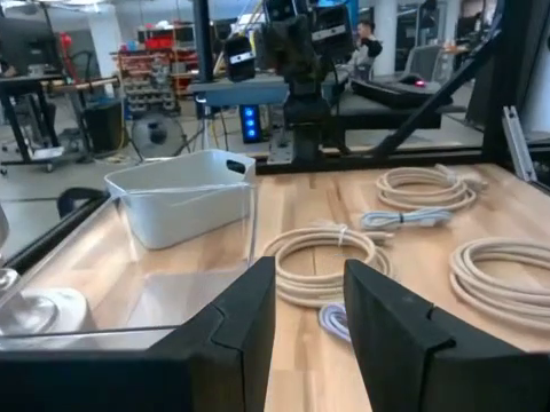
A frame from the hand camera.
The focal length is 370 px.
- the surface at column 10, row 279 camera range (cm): 32
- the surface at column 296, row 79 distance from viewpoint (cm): 66
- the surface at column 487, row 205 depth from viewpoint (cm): 56
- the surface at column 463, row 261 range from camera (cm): 41
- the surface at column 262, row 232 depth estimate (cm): 55
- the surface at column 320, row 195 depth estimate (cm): 66
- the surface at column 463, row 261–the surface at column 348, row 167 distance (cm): 39
